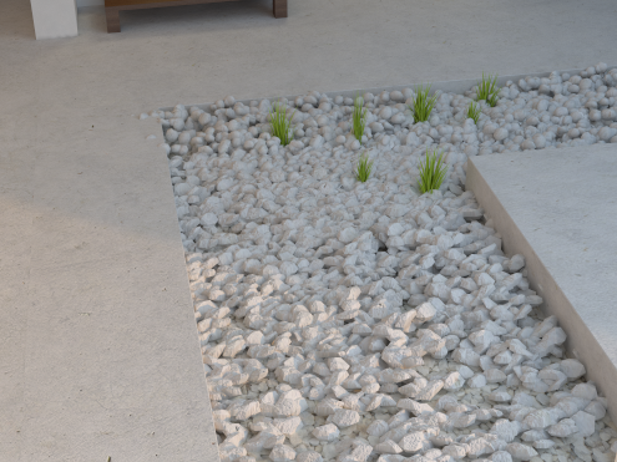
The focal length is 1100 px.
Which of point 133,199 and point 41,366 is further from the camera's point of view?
point 133,199

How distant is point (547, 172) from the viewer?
10.2 feet

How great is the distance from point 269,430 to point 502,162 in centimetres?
124

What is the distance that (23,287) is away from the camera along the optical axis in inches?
107

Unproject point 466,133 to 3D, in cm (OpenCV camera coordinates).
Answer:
(48, -29, 349)

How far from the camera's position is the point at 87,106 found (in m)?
3.74

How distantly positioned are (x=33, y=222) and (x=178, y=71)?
115 cm

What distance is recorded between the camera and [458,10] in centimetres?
450

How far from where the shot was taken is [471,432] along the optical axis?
2278mm

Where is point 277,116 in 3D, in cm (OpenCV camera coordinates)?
(-10, -34, 345)

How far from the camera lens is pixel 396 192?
321 cm

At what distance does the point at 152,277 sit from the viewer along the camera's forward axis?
9.06 feet

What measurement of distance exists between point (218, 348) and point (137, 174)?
924 millimetres

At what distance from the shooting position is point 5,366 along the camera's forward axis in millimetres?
2419

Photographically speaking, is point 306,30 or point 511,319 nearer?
point 511,319

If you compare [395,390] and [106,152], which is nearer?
[395,390]

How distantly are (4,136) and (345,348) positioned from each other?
158 cm

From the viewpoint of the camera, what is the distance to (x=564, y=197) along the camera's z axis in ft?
9.79

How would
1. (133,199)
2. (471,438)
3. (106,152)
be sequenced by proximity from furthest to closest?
(106,152) → (133,199) → (471,438)

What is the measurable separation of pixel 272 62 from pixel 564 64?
1.00m

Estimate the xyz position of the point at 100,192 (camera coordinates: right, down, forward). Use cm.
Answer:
(-60, -11, 318)

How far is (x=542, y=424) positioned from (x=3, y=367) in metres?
1.18

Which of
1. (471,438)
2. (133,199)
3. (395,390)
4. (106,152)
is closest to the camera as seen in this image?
(471,438)
